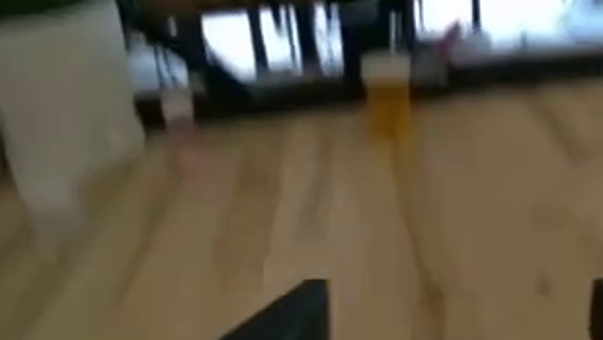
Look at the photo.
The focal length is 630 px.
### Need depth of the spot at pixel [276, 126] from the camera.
Roughly 0.559 m from the viewpoint.

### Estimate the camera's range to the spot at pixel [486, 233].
0.363 m.

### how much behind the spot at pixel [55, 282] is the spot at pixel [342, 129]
About 0.135 m further away.

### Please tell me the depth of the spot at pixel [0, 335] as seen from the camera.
Roughly 0.357 m from the viewpoint.

